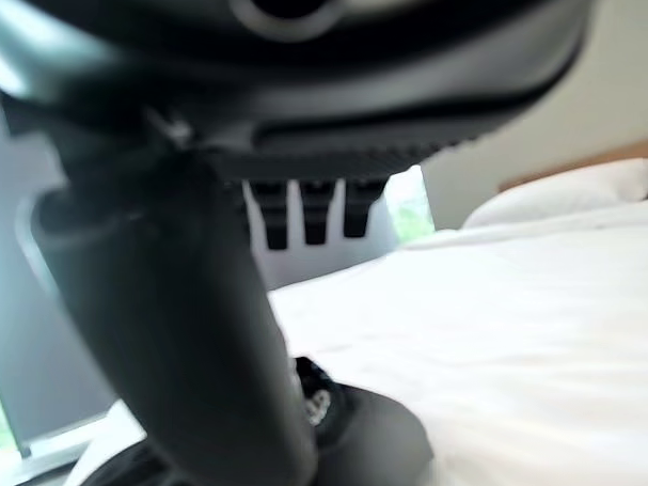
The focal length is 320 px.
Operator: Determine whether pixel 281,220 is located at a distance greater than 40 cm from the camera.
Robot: no
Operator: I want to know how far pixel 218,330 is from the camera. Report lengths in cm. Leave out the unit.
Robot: 7.0
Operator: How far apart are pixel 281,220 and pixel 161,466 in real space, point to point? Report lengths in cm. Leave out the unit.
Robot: 16.7
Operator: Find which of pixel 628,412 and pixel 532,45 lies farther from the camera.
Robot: pixel 628,412
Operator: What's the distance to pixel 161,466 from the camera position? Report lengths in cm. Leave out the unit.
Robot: 18.8
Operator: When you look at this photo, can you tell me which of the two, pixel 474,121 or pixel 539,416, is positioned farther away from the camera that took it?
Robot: pixel 539,416
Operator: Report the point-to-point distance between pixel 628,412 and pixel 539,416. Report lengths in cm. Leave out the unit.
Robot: 5.2
